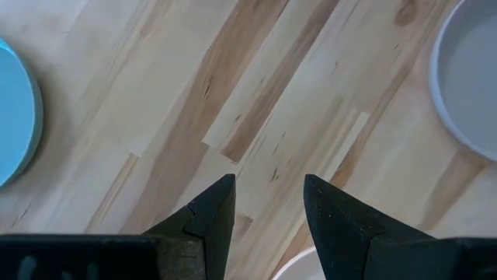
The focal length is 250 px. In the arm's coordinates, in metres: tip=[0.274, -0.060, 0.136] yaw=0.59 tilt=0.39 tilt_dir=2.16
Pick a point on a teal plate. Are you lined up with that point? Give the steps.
Teal plate: pixel (21, 107)
Spot straight below the gripper: (261, 167)
Error right in the picture: about -0.248 m
Error up in the picture: about 0.064 m
Picture right, in the arm's axes = (cos(yaw), sin(yaw)) = (cos(0.59), sin(0.59)) = (0.831, 0.556)
Picture up, in the arm's axes = (-sin(yaw), cos(yaw)) = (-0.556, 0.831)
Move = error right * picture right + error up * picture up = -0.248 * (0.831, 0.556) + 0.064 * (-0.556, 0.831) = (-0.242, -0.085) m
Target = tip + move = (0.274, -0.060) + (-0.242, -0.085) = (0.032, -0.145) m
Length of the move = sqrt((-0.242)^2 + (-0.085)^2) = 0.256 m
Lined up (within 0.02 m)? 0.256 >= 0.02, so no
